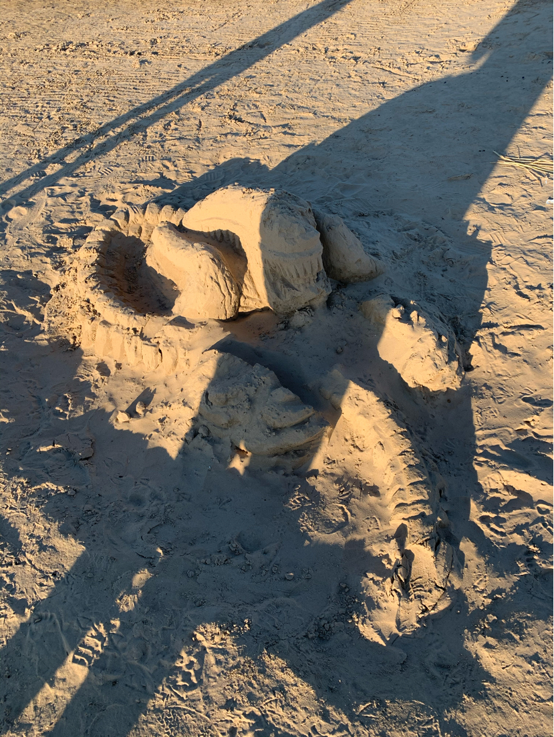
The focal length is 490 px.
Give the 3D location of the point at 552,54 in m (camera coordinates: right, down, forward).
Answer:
(4.49, -5.13, 8.00)

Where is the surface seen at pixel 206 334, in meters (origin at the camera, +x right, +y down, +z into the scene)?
(-0.58, -0.28, 3.98)

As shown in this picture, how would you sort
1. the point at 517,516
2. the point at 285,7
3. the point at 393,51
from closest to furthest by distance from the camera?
1. the point at 517,516
2. the point at 393,51
3. the point at 285,7

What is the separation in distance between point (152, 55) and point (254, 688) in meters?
10.4

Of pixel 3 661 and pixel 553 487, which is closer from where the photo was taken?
pixel 3 661

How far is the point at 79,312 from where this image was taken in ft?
15.5

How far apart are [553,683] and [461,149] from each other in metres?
6.18

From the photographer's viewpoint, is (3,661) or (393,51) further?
(393,51)

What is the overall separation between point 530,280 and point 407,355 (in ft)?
6.04

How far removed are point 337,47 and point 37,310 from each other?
7.52 metres

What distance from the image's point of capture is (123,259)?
5.24 metres

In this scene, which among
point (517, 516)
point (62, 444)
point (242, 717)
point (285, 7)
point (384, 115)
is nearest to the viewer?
point (242, 717)

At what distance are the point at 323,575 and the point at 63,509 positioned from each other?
72.6 inches

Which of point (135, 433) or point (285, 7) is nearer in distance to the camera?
point (135, 433)

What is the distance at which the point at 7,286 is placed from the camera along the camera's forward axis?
5344 mm

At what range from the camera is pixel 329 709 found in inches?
98.2

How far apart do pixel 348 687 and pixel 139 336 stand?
3.02 m

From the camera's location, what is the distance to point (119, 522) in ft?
11.0

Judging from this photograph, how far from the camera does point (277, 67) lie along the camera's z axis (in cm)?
862

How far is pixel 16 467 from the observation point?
3742 millimetres

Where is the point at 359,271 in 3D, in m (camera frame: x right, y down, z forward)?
(0.75, -0.89, 4.48)

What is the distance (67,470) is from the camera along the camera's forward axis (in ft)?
12.3

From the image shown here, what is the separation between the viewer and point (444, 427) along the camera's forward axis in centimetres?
394
